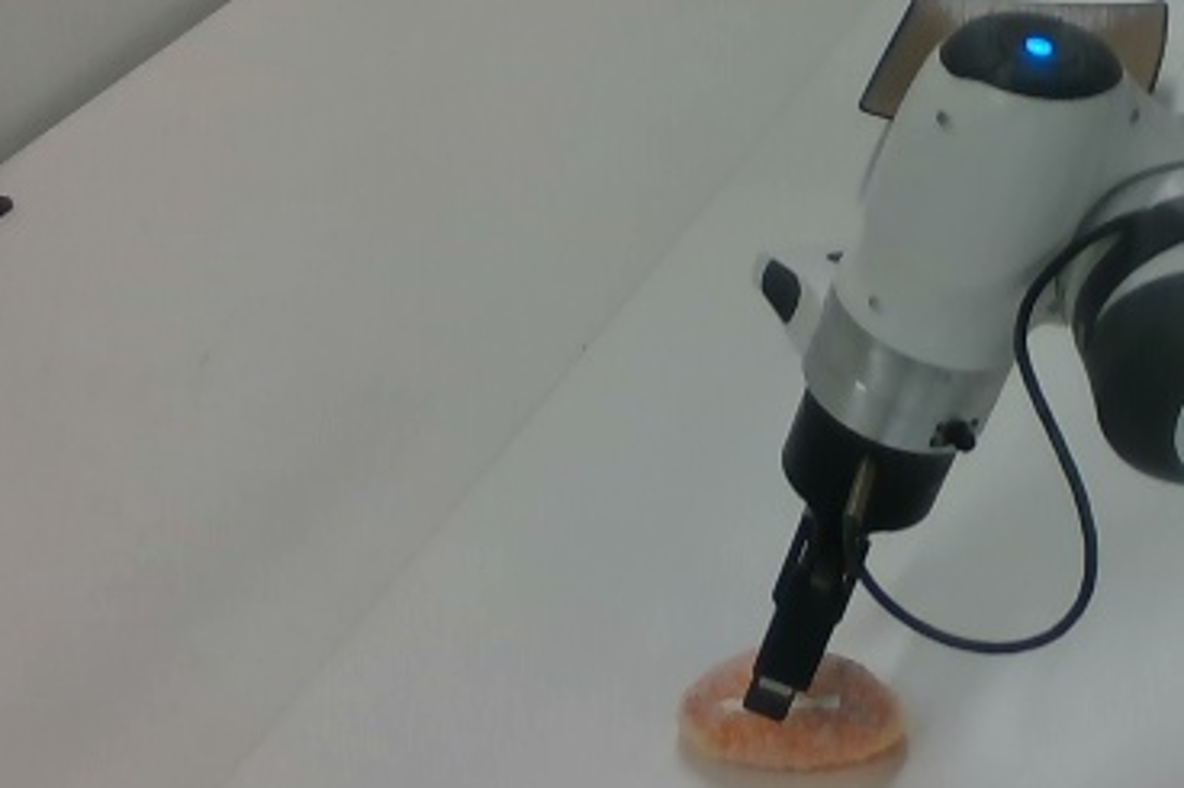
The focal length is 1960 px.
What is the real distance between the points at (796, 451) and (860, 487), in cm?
3.6
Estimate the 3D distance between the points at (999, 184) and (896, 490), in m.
0.16
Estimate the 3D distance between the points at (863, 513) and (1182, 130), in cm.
21.5
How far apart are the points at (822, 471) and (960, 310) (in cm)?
11.0
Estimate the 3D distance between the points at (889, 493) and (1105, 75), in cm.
21.0
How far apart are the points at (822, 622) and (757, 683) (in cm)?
7.3
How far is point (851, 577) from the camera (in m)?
0.90
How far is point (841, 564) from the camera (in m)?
0.88
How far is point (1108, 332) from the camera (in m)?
0.76
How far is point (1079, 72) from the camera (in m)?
0.75
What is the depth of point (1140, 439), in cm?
75.7
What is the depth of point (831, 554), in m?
0.88
